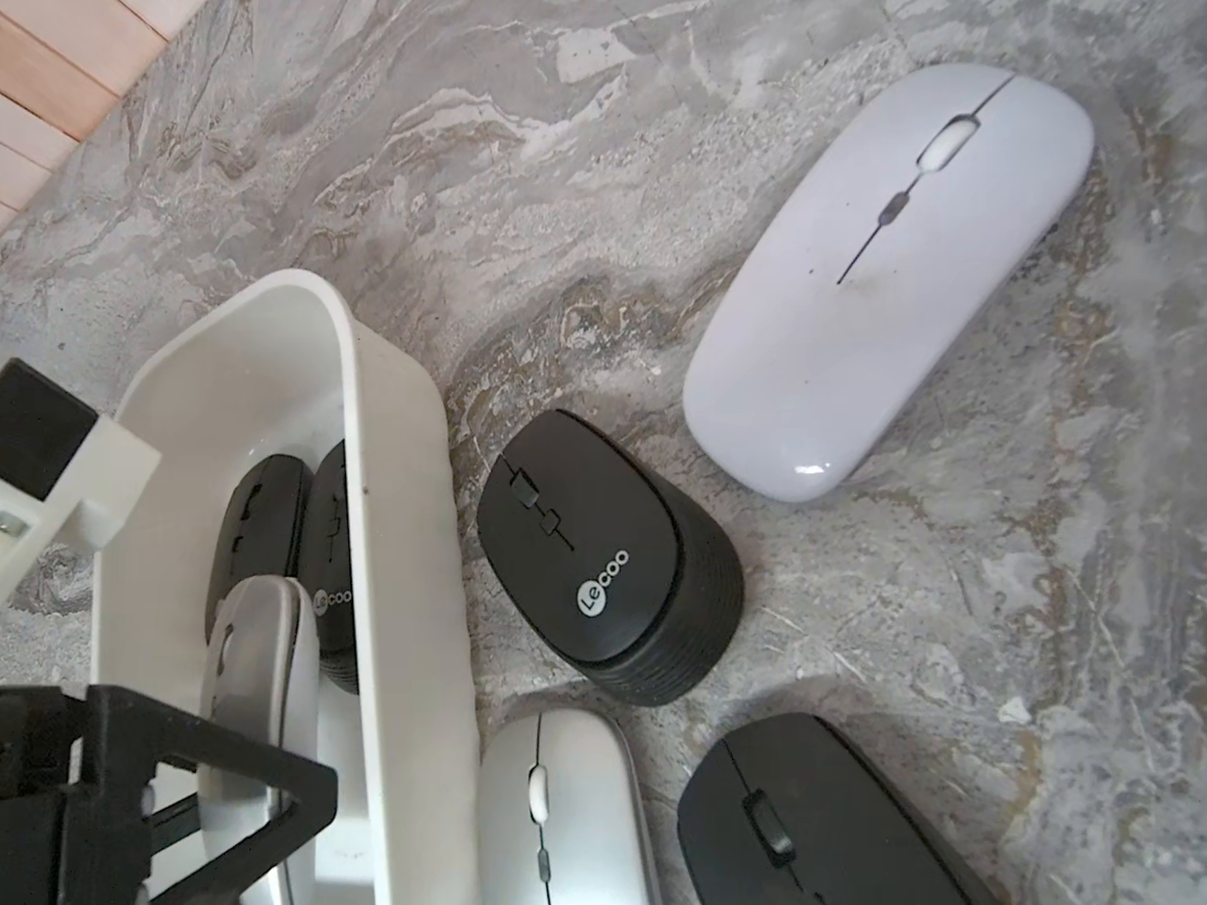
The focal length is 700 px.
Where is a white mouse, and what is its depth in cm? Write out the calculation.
Location: (948, 178)
Endpoints: (790, 198), (959, 334)
Span in pixels = √((959 - 790)² + (334 - 198)²) = 217 px
Actual span ≈ 5.6 cm
Depth = focal length · actual span / span in pixels = 700 · 5.6 / 217 = 18.1 cm
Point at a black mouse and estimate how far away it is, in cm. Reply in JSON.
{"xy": [612, 558], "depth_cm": 20.1}
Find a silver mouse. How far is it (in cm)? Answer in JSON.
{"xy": [570, 886], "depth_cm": 20.3}
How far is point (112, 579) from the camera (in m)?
0.308
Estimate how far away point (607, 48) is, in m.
0.265
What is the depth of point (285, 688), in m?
0.207
